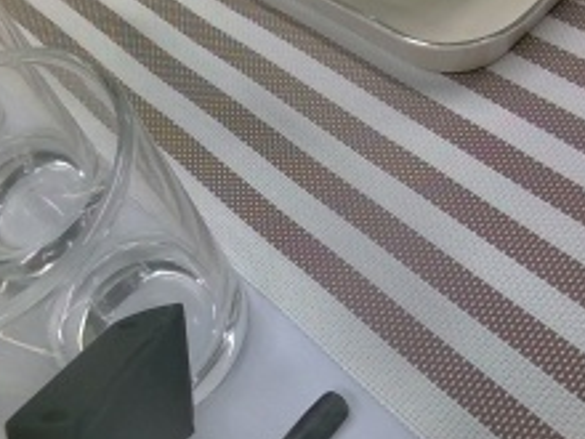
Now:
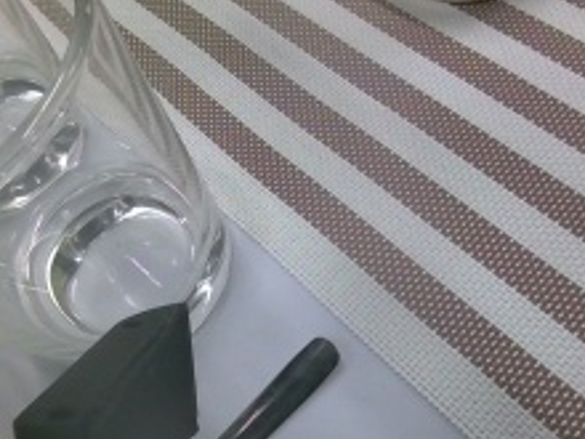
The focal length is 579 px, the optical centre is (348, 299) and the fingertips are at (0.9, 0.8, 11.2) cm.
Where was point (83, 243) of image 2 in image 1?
[112, 304]
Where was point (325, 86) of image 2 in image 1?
[328, 151]
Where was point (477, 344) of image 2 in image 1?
[474, 395]
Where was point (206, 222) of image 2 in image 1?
[223, 283]
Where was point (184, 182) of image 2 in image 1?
[199, 245]
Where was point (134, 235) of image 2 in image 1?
[158, 296]
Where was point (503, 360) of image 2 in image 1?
[498, 410]
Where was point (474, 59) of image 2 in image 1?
[465, 126]
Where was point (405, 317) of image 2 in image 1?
[408, 371]
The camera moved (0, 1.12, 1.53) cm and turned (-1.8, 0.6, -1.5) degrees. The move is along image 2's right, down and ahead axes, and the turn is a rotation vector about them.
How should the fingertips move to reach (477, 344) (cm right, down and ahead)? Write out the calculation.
In image 1: (474, 395)
Lens distortion: small
Without the rotation = (474, 395) rotated by (1.8, -0.6, 1.5) degrees = (465, 379)
Shift in y = 379 − 344 = 35 px
Pixels from centre = 379 − 299 = 80 px
Depth = (focal length × move down − pixels from centre × move ahead) ÷ shift = (579 × 1.12 − 80 × 1.53) ÷ 35 = (648.48 − 122.4) ÷ 35 = 526.08 ÷ 35 = 15.0 cm
Right of the camera = (x − centre x) × depth ÷ focal length = (477 − 348) × 15.0 ÷ 579 = 3.3 cm
Down from the camera = (y − centre y) × depth ÷ focal length = (344 − 299) × 15.0 ÷ 579 = 1.2 cm
From the fingertips = (right, down, depth) − fingertips = (3.3, 1.2, 15.0) − (0.9, 0.8, 11.2) = (2.4, 0.4, 3.8) cm
Would the fingertips close on that exact spot? no
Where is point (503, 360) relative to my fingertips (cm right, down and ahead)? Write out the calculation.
In image 1: (498, 410)
Lens distortion: small
Without the rotation = (498, 410) rotated by (1.8, -0.6, 1.5) degrees = (488, 395)
Shift in y = 395 − 360 = 35 px
Pixels from centre = 395 − 299 = 96 px
Depth = (focal length × move down − pixels from centre × move ahead) ÷ shift = (579 × 1.12 − 96 × 1.53) ÷ 35 = (648.48 − 146.88) ÷ 35 = 501.6 ÷ 35 = 14.3 cm
Right of the camera = (x − centre x) × depth ÷ focal length = (503 − 348) × 14.3 ÷ 579 = 3.8 cm
Down from the camera = (y − centre y) × depth ÷ focal length = (360 − 299) × 14.3 ÷ 579 = 1.5 cm
From the fingertips = (right, down, depth) − fingertips = (3.8, 1.5, 14.3) − (0.9, 0.8, 11.2) = (2.9, 0.7, 3.1) cm
Would the fingertips close on that exact spot? no
